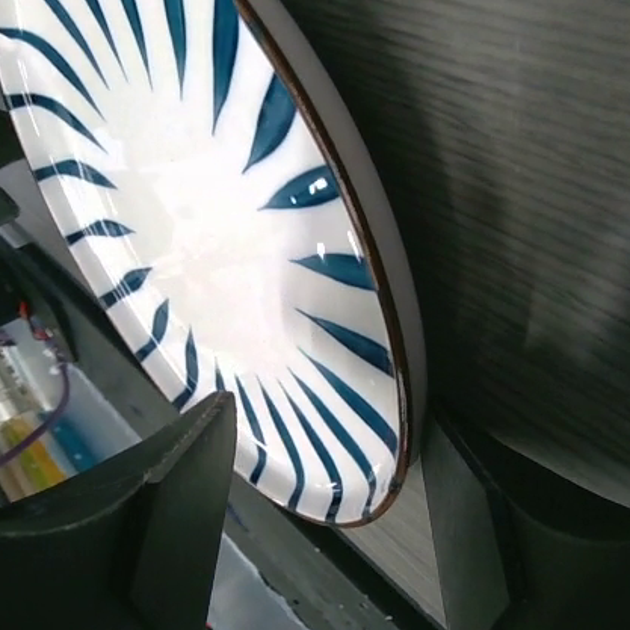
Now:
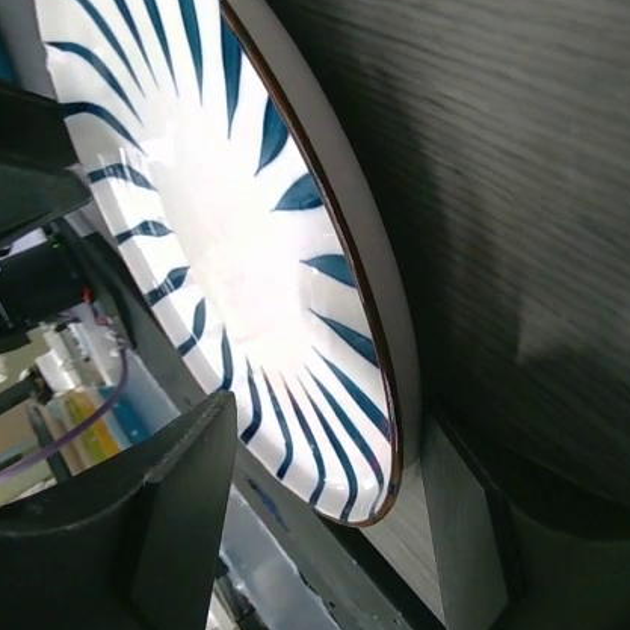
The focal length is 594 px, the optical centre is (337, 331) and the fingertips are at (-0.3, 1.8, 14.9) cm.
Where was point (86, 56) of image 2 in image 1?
[40, 46]
